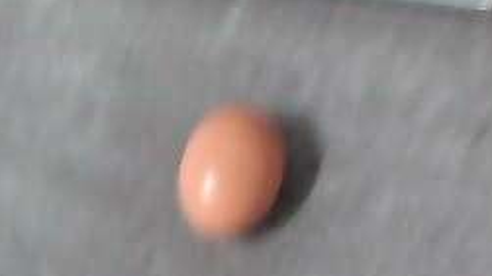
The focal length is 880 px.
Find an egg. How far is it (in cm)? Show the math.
Position in the image: (232, 173)
Opposite edges: (207, 238), (256, 108)
Span in pixels = √((256 - 207)² + (238 - 108)²) = 139 px
True span ≈ 5.9 cm
Distance from the camera = focal length · true span / span in pixels = 880 · 5.9 / 139 = 37.4 cm
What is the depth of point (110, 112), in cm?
43.9
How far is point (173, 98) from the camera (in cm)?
42.9
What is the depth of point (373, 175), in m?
0.373
